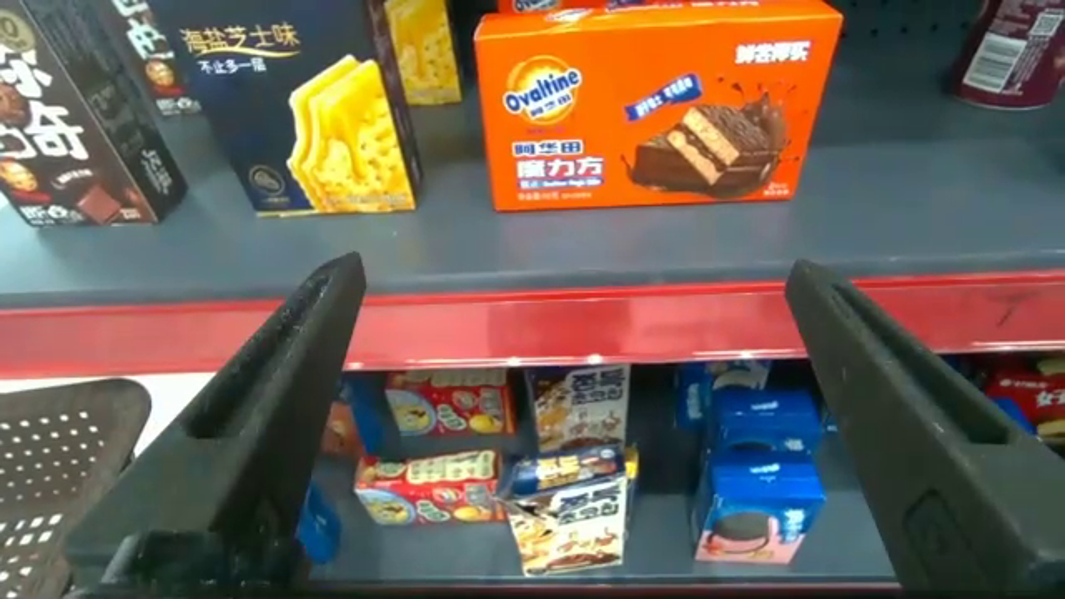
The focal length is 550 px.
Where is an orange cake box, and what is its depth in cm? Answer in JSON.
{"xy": [649, 100], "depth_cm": 27.3}
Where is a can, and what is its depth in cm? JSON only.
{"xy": [1010, 64], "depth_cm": 35.9}
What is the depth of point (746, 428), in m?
0.531
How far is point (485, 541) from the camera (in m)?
0.572
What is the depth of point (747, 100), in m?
0.271
